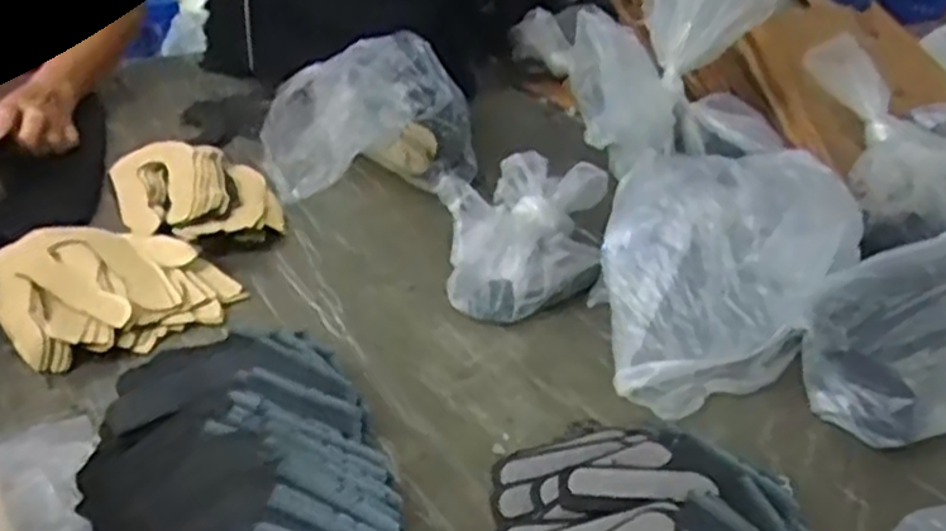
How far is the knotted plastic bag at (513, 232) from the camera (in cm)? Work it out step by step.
Endpoints: (520, 152), (520, 319)
Real size: about 14.3 cm
Size in pixels = 319 - 152 = 167 px
Focal length: about 870 px
Depth = focal length * real size / size in pixels = 870 * 14.3 / 167 = 74.5 cm
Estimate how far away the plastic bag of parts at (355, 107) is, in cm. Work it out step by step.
Endpoints: (260, 131), (471, 129)
Real size: about 19.7 cm
Size in pixels = sqrt((471 - 260)^2 + (131 - 129)^2) = 211 px
Depth = focal length * real size / size in pixels = 870 * 19.7 / 211 = 81.2 cm
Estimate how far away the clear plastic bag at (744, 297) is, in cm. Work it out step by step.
Endpoints: (677, 154), (677, 419)
Real size: about 20.2 cm
Size in pixels = 419 - 154 = 265 px
Depth = focal length * real size / size in pixels = 870 * 20.2 / 265 = 66.3 cm
